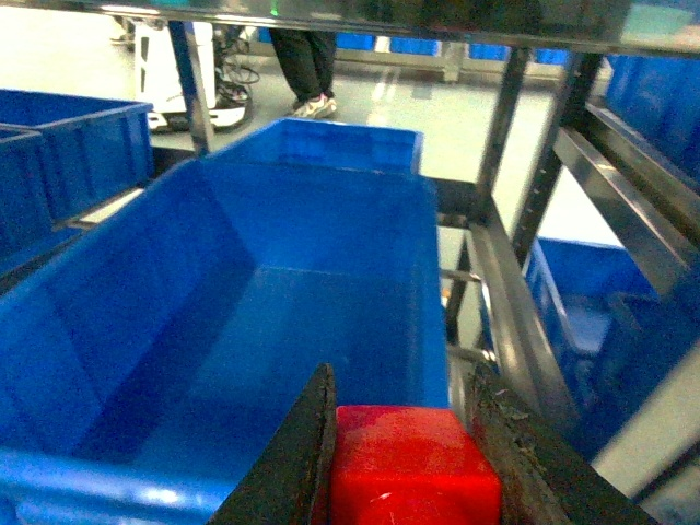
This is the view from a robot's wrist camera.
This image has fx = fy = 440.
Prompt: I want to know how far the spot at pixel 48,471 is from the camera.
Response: ~21 cm

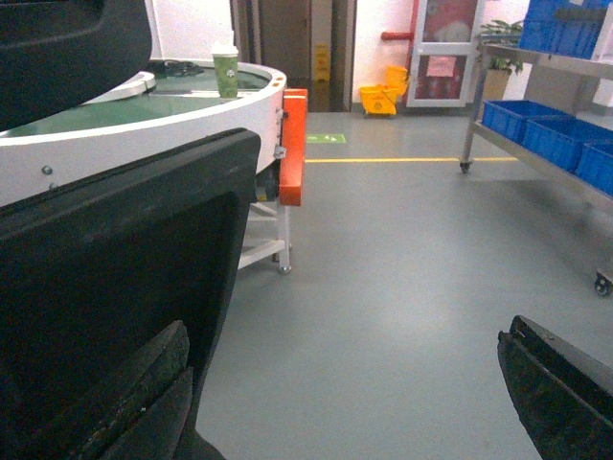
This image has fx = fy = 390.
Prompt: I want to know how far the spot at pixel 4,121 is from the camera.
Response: ~14 cm

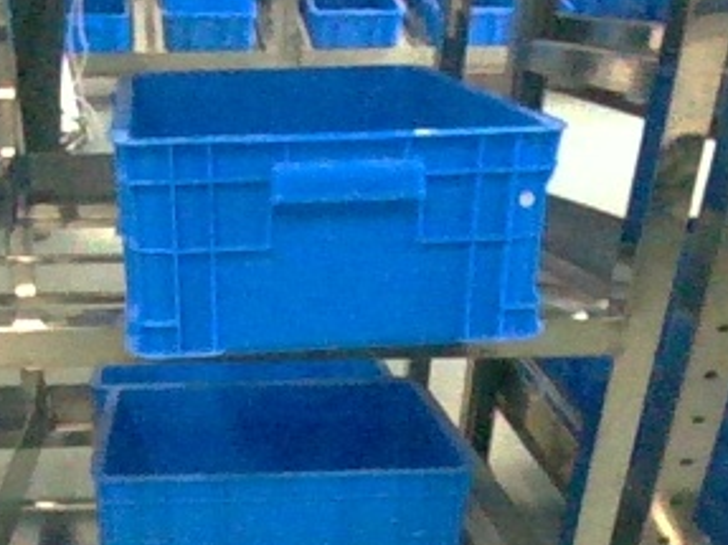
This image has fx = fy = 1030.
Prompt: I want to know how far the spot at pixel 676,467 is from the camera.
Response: ~103 cm

